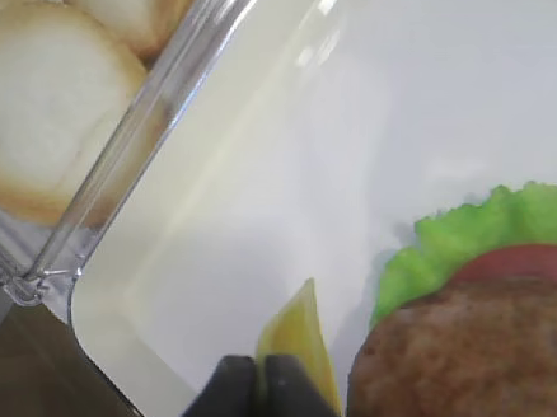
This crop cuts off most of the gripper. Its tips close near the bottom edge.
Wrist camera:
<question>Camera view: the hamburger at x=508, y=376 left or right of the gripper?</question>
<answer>right</answer>
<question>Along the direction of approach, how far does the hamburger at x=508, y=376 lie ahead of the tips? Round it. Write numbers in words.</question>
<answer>five centimetres</answer>
